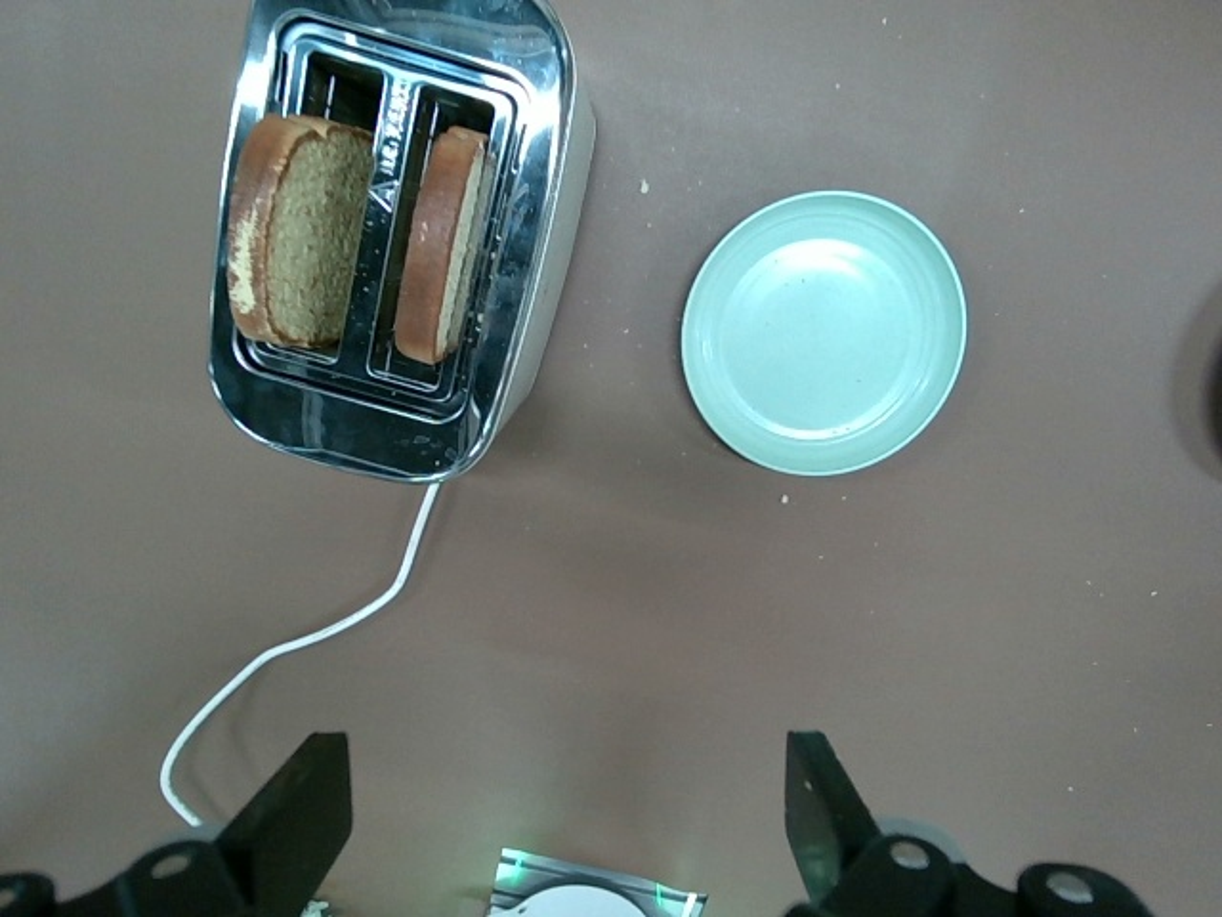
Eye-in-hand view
how wide the mint green plate near (825, 319) is?
19.8 cm
Distance of the bread slice near (302, 172) relative to the mint green plate near (825, 319)?
35.6 cm
which one is more distant the mint green plate near (825, 319) or the bread slice near (302, 172)
the mint green plate
